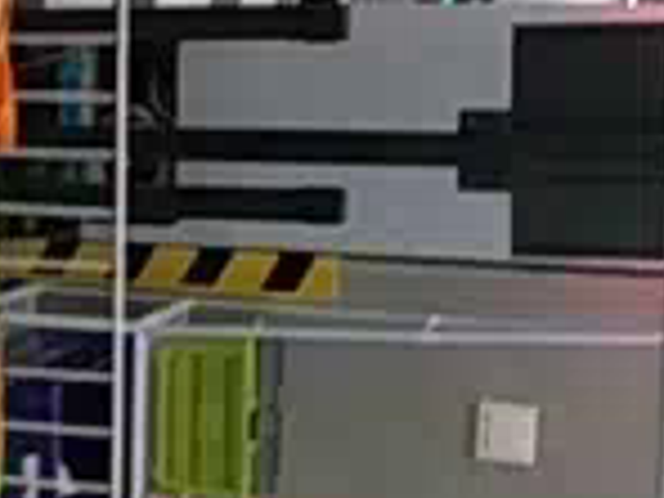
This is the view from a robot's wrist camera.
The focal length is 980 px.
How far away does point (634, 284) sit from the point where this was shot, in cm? 207 centimetres
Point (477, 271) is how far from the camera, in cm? 212 centimetres
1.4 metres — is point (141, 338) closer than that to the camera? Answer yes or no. no
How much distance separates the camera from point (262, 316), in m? 2.11 metres
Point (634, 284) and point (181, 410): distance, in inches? 38 inches
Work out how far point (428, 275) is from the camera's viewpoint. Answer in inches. 84 inches
